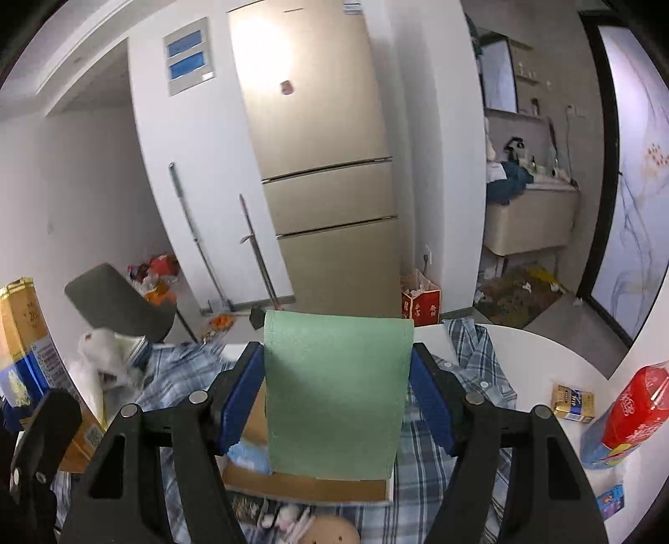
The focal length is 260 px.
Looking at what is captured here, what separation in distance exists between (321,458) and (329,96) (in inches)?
40.35

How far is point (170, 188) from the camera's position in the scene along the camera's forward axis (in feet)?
4.575

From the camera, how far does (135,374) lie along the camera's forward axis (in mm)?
418

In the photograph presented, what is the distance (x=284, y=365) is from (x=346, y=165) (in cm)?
95.4

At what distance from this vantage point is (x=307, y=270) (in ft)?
3.852

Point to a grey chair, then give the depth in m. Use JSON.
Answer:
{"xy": [117, 306], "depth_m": 0.774}

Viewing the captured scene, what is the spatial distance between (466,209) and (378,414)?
4.092 feet

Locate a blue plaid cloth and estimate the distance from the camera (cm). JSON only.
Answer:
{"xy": [468, 377], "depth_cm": 32.8}

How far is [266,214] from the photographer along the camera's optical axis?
153.6 centimetres

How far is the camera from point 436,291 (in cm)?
134.3

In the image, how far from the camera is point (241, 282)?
179.7cm

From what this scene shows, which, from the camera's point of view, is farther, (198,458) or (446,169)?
(446,169)

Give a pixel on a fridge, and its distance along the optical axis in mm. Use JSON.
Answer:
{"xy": [326, 168], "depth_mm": 939}

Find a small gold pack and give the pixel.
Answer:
(573, 404)

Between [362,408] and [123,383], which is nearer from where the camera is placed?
[362,408]

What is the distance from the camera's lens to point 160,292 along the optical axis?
224.8cm

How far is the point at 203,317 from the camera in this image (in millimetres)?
1877

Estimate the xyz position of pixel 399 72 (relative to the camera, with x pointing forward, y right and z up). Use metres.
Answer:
(1.095, 0.387, 1.199)

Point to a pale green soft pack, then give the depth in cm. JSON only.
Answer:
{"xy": [337, 393], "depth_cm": 11.3}

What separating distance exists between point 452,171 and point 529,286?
123.0 centimetres

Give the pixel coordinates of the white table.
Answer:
(556, 360)

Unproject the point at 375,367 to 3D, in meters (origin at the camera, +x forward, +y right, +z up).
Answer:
(0.112, 0.019, -0.040)

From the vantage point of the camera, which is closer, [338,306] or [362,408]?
[362,408]
